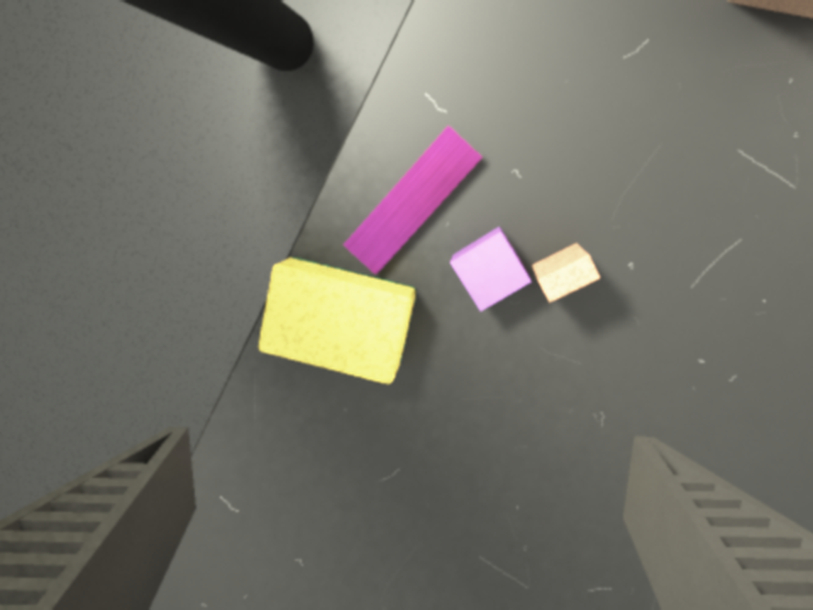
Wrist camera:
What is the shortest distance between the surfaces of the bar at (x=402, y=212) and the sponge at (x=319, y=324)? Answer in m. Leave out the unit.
0.004
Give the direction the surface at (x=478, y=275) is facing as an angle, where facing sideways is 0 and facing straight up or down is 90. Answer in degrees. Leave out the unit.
90
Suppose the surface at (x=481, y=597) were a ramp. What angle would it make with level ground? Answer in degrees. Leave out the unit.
0
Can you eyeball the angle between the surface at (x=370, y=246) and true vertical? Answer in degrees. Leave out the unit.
90
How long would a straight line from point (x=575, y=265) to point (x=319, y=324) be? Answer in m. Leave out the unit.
0.164
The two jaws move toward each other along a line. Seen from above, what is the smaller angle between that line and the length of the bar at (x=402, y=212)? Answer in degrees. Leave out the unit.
49
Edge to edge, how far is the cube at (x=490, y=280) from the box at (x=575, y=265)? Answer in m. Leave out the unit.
0.005
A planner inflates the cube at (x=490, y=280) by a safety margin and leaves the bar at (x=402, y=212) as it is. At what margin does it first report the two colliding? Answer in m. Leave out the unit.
0.030
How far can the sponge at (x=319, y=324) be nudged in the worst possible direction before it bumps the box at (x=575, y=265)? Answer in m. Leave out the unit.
0.080
